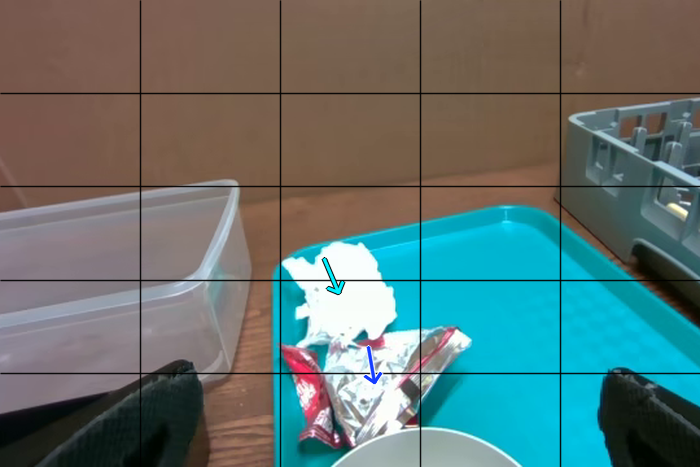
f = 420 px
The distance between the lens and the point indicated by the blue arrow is 27.0 cm.
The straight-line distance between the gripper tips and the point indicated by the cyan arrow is 24.0 cm.
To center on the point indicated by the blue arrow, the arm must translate left.
